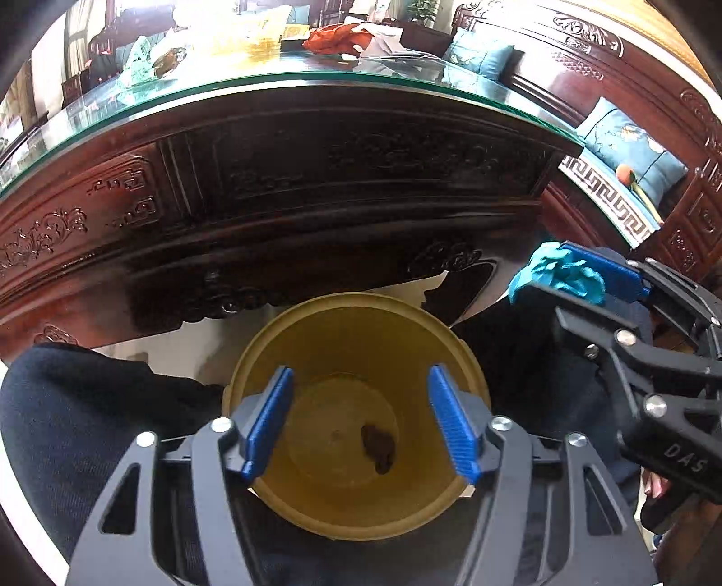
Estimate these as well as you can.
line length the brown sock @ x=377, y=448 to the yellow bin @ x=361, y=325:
26.2 centimetres
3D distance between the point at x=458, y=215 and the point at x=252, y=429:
32.9 centimetres
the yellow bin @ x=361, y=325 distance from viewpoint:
37.5 centimetres
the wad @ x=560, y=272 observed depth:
9.3 centimetres
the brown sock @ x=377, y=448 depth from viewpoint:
46.7 centimetres
